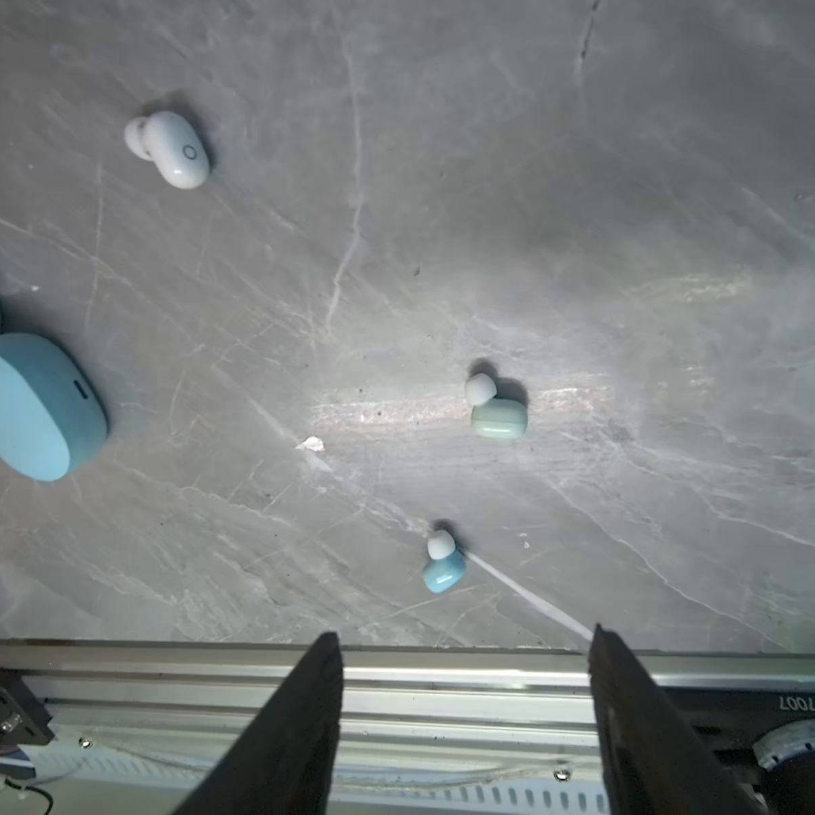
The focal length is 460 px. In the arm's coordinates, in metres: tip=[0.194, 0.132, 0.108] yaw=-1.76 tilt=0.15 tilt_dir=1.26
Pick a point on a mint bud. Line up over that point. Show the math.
Mint bud: at (497, 413)
Where the gripper would land: (507, 438)
Error right in the picture: about -0.005 m
Error up in the picture: about 0.008 m
Picture right, in the arm's axes = (cos(yaw), sin(yaw)) = (cos(-1.76), sin(-1.76)) = (-0.188, -0.982)
Picture up, in the arm's axes = (-sin(yaw), cos(yaw)) = (0.982, -0.188)
Move = error right * picture right + error up * picture up = -0.005 * (-0.188, -0.982) + 0.008 * (0.982, -0.188) = (0.009, 0.003) m
New position = tip + move = (0.194, 0.132) + (0.009, 0.003) = (0.203, 0.135) m
Distance to move = sqrt(0.009^2 + 0.003^2) = 0.009 m
Lined up before moving (within 0.02 m)? 0.009 < 0.02, so yes
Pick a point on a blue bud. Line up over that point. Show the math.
Blue bud: at (443, 568)
Where the gripper would land: (507, 438)
Error right in the picture: about -0.027 m
Error up in the picture: about -0.067 m
Picture right, in the arm's axes = (cos(yaw), sin(yaw)) = (cos(-1.76), sin(-1.76)) = (-0.188, -0.982)
Picture up, in the arm's axes = (-sin(yaw), cos(yaw)) = (0.982, -0.188)
Move = error right * picture right + error up * picture up = -0.027 * (-0.188, -0.982) + (-0.067) * (0.982, -0.188) = (-0.061, 0.039) m
New position = tip + move = (0.194, 0.132) + (-0.061, 0.039) = (0.133, 0.171) m
Distance to move = sqrt((-0.061)^2 + 0.039^2) = 0.072 m
Lined up before moving (within 0.02 m)? 0.072 >= 0.02, so no
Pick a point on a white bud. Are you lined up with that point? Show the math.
White bud: at (172, 151)
Where the gripper would land: (507, 438)
Error right in the picture: about -0.111 m
Error up in the picture: about 0.089 m
Picture right, in the arm's axes = (cos(yaw), sin(yaw)) = (cos(-1.76), sin(-1.76)) = (-0.188, -0.982)
Picture up, in the arm's axes = (-sin(yaw), cos(yaw)) = (0.982, -0.188)
Move = error right * picture right + error up * picture up = -0.111 * (-0.188, -0.982) + 0.089 * (0.982, -0.188) = (0.108, 0.092) m
New position = tip + move = (0.194, 0.132) + (0.108, 0.092) = (0.302, 0.224) m
Distance to move = sqrt(0.108^2 + 0.092^2) = 0.142 m
Lined up (within 0.02 m)? 0.142 >= 0.02, so no
